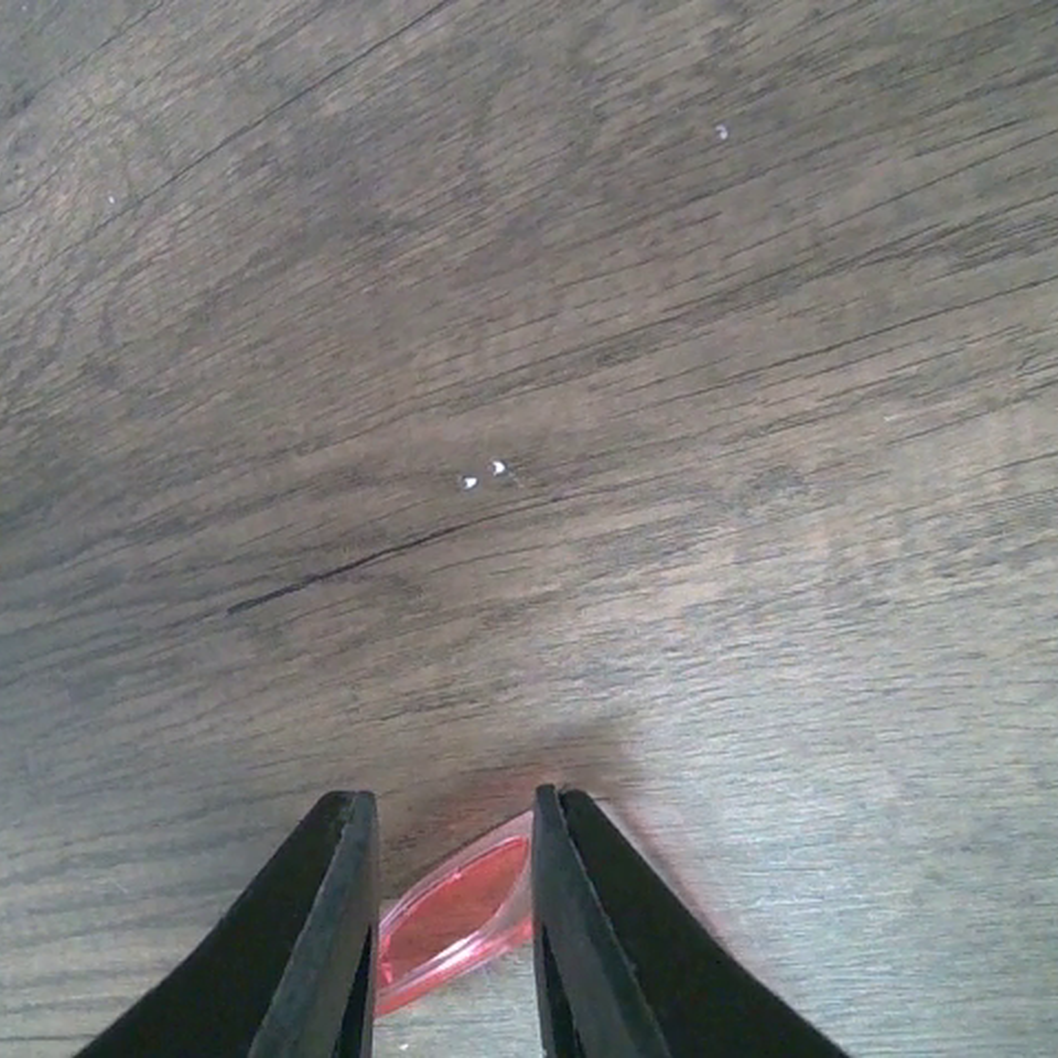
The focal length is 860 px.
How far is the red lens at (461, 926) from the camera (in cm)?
21.3
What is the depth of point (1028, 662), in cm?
15.9
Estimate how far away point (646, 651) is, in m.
0.189
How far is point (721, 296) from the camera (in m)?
0.172
